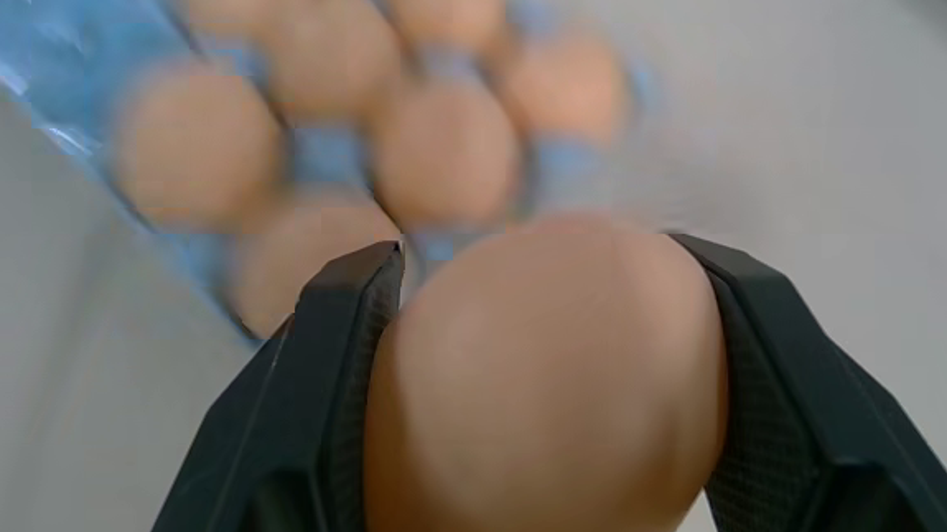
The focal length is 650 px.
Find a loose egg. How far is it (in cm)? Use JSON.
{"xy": [547, 420], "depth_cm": 6.7}
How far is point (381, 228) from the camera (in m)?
0.158
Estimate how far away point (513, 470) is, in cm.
6.6
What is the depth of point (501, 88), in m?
0.197
